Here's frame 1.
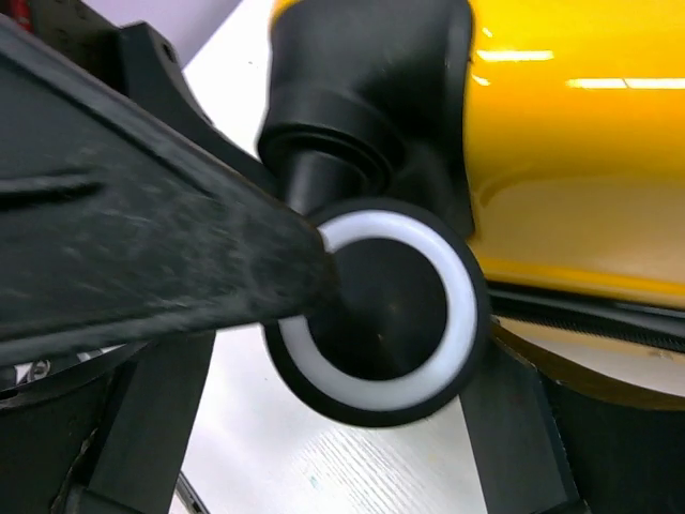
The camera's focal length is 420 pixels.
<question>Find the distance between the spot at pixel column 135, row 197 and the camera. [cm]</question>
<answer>6.4 centimeters</answer>
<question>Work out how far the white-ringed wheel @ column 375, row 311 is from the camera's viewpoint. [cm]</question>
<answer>9.9 centimeters</answer>
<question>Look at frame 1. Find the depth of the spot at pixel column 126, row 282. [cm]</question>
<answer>6.4 centimeters</answer>
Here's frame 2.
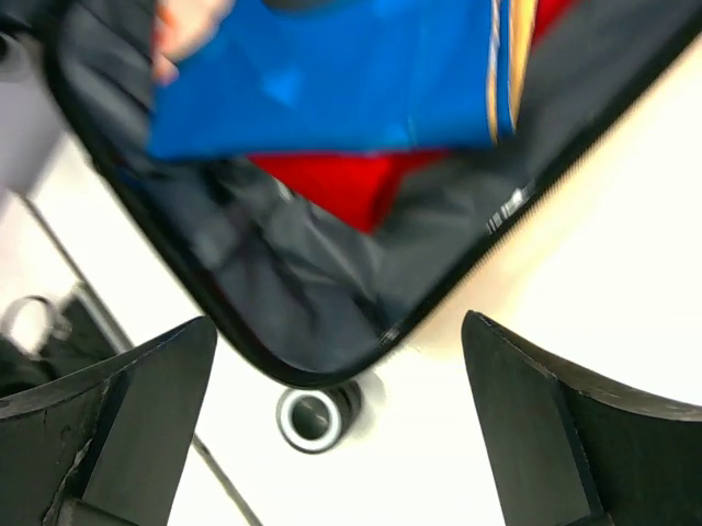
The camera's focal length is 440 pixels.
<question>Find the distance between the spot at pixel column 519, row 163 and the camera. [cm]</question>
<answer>28.9 centimeters</answer>
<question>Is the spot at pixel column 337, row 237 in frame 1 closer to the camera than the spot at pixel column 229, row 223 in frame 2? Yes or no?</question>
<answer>Yes</answer>
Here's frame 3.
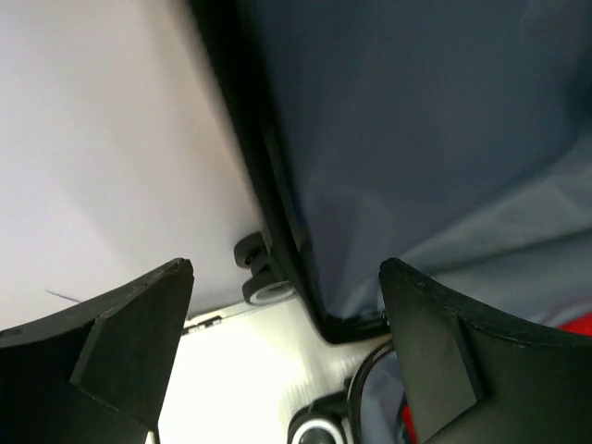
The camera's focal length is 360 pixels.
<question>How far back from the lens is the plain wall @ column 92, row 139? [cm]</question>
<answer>18.7 centimeters</answer>
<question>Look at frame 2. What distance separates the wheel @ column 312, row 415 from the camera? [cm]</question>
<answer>31.1 centimeters</answer>
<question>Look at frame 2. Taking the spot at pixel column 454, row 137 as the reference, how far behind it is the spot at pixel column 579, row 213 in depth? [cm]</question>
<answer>5.5 centimeters</answer>
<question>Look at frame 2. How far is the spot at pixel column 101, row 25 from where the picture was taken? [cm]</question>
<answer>38.2 centimeters</answer>
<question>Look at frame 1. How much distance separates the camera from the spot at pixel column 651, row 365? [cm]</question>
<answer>24.3 centimeters</answer>
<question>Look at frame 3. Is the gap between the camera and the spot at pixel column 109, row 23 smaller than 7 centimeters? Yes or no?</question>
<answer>No</answer>
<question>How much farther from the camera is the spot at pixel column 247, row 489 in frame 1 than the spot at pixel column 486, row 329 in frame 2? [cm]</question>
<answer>18.0 centimeters</answer>
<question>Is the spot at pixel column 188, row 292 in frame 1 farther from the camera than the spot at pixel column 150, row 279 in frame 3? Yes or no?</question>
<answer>No</answer>
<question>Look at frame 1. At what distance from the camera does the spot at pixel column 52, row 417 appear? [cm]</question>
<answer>6.7 centimeters</answer>
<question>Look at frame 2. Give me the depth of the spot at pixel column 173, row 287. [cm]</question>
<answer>43.6 centimeters</answer>
